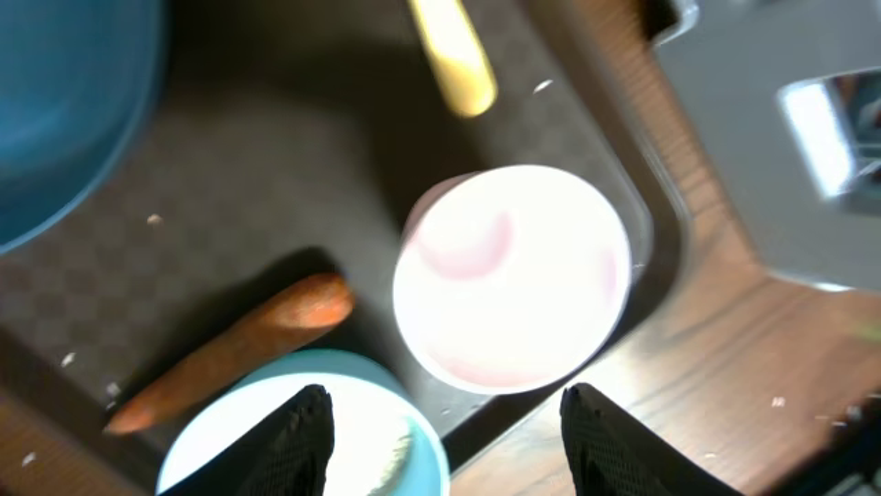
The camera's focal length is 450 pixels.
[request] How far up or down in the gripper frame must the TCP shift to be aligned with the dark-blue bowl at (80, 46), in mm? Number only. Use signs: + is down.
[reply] -67
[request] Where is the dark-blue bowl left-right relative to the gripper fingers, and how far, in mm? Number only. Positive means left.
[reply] 144
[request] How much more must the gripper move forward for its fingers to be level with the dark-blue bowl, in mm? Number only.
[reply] 122
